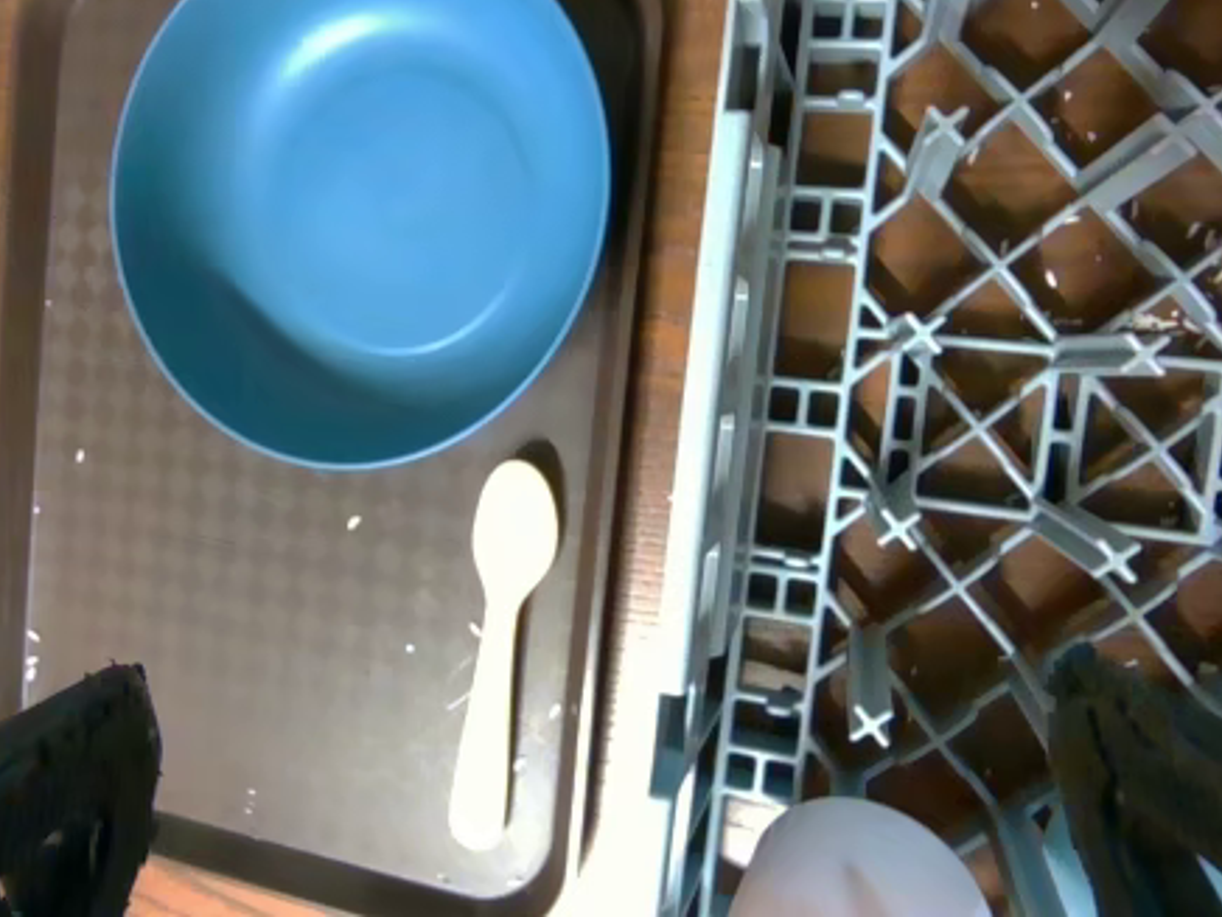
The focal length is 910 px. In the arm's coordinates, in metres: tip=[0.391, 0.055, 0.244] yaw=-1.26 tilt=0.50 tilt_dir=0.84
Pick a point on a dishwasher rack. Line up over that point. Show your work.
Dishwasher rack: at (1038, 438)
Where the gripper would land: (768, 501)
Gap right in the picture ≈ 0.089 m
Gap up in the picture ≈ 0.024 m
Picture right, in the arm's axes = (cos(yaw), sin(yaw)) = (cos(-1.26), sin(-1.26)) = (0.306, -0.952)
Picture up, in the arm's axes = (-sin(yaw), cos(yaw)) = (0.952, 0.306)
Move = gap right × picture right + gap up × picture up = 0.089 × (0.306, -0.952) + 0.024 × (0.952, 0.306) = (0.050, -0.077) m
Target = tip + move = (0.391, 0.055) + (0.050, -0.077) = (0.441, -0.022) m
Length of the move = √(0.050² + (-0.077)²) = 0.092 m
Lined up to begin with (within 0.02 m)? 0.092 ≥ 0.02, so no
